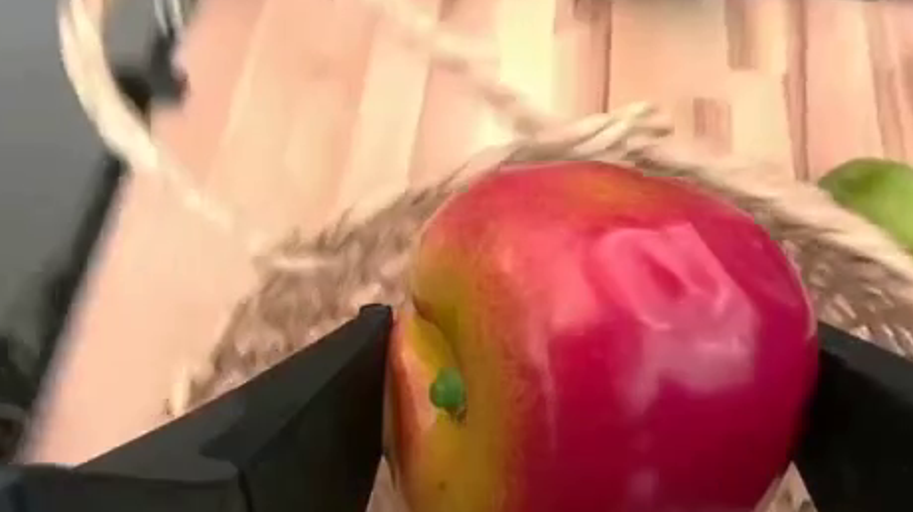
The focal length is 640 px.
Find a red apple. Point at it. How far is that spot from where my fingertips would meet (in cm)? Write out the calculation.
Where the fingertips would meet: at (589, 329), depth ≈ 10.9 cm
Red apple: at (604, 346), depth ≈ 7.4 cm
Ahead = object depth - fingertip depth = 7.4 - 10.9 = -3.5 cm
Right of the fingertips ≈ -0.2 cm
Down from the fingertips ≈ -0.4 cm
Straight-line distance = sqrt(ahead^2 + right^2 + down^2) = sqrt((-3.5)^2 + (-0.2)^2 + (-0.4)^2) = 3.5 cm
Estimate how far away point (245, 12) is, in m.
0.500
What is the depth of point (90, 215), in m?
0.427
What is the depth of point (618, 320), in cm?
7.4
